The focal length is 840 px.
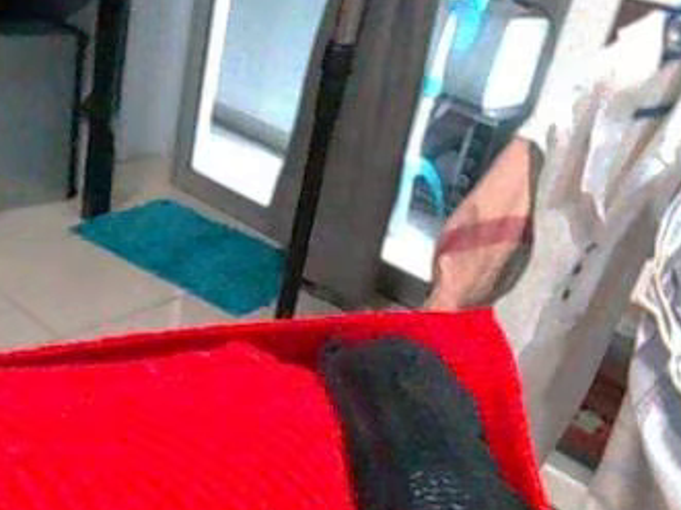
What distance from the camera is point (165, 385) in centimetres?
7.2

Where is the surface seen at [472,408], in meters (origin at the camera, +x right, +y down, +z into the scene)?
(0.012, 0.014, 0.074)

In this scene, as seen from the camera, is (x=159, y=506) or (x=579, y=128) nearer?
(x=159, y=506)

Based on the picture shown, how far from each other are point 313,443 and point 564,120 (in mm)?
618

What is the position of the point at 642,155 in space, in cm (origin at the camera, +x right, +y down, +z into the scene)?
(22.4, -7.3, 64.7)

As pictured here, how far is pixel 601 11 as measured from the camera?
43.44 inches

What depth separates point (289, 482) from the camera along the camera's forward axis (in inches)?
2.50

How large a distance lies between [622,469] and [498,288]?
242 millimetres

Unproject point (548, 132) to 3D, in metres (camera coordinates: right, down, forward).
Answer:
(0.156, -0.092, 0.654)

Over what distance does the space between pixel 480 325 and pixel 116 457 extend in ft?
0.162

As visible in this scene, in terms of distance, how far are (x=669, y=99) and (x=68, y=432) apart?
2.118 ft

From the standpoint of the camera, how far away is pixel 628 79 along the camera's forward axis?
2.130ft

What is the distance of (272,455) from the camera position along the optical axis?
0.065 m

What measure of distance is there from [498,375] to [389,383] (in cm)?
2.4

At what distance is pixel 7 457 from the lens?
0.206ft

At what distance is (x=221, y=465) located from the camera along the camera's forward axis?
0.064 m

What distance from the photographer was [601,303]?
28.00 inches

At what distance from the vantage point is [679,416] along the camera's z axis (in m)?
0.644

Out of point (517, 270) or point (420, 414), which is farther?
point (517, 270)
